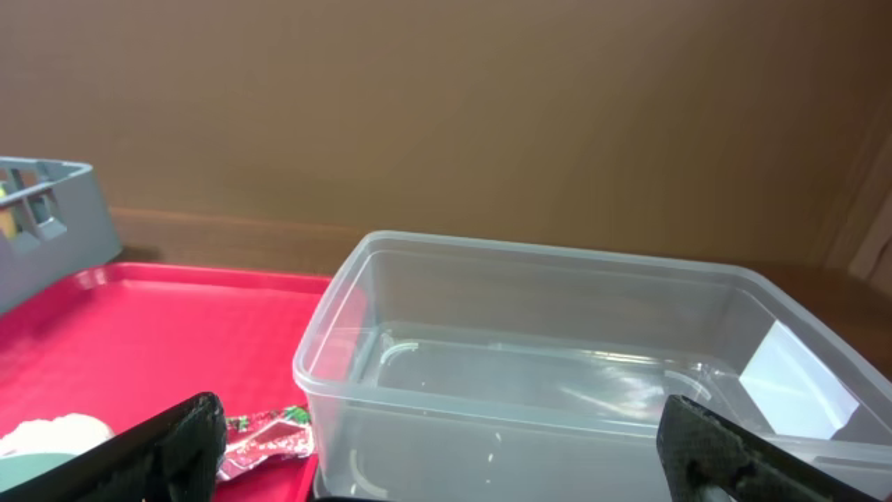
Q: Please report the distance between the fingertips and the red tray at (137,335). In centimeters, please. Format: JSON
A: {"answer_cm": 39.4}
